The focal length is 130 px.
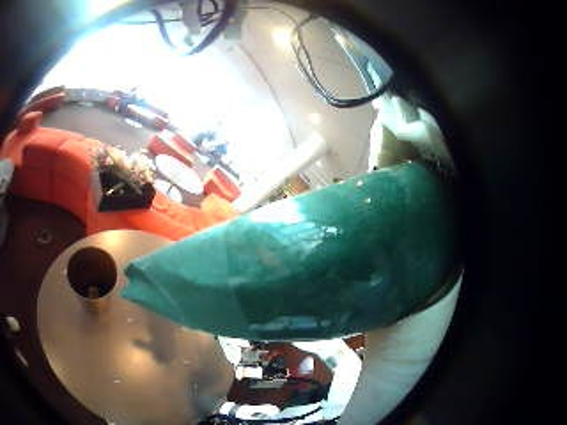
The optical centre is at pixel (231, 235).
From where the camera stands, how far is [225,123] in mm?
3986

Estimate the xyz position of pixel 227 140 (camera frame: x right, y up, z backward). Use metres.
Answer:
(-0.096, 3.785, -4.561)

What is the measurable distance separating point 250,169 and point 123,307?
5764 mm

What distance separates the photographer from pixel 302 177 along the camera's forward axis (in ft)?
17.087

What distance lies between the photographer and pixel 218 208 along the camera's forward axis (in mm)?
2400

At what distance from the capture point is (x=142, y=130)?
3.067m

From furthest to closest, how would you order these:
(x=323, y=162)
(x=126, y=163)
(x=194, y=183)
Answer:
1. (x=323, y=162)
2. (x=194, y=183)
3. (x=126, y=163)

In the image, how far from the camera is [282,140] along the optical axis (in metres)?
4.164

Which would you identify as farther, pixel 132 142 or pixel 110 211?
pixel 132 142

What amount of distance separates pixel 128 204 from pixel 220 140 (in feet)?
17.405

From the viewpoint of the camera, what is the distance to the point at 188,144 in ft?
9.821

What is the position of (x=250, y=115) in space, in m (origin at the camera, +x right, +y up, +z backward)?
(0.732, 4.275, -3.644)

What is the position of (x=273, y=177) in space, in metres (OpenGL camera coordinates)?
(1.020, 1.358, -2.864)

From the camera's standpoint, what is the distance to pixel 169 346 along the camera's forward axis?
379 millimetres

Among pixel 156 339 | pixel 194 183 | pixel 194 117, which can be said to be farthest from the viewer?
pixel 194 117

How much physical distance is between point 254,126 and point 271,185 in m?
3.046

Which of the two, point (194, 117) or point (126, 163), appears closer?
point (126, 163)

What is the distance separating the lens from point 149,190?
0.877m

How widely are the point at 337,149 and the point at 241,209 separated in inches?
112.60

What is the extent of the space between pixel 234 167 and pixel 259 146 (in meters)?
1.342

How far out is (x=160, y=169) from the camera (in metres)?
1.587

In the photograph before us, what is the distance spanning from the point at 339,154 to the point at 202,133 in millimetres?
4704
